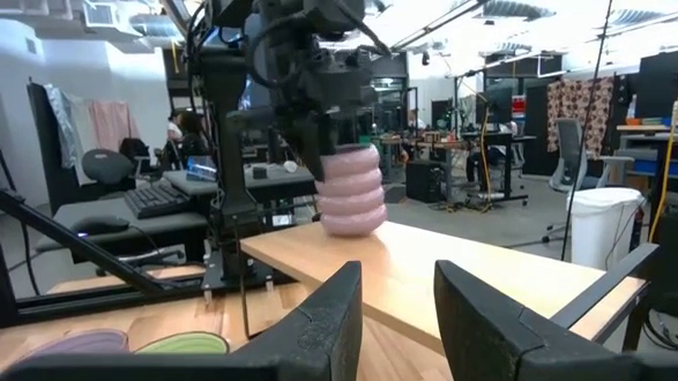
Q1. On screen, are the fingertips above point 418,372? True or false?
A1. true

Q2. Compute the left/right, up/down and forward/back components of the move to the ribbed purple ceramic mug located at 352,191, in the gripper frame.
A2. left: 0.029m / down: 0.086m / forward: 0.347m

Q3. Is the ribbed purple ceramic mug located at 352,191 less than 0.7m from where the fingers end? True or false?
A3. true

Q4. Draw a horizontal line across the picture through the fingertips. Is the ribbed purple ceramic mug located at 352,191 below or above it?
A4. above

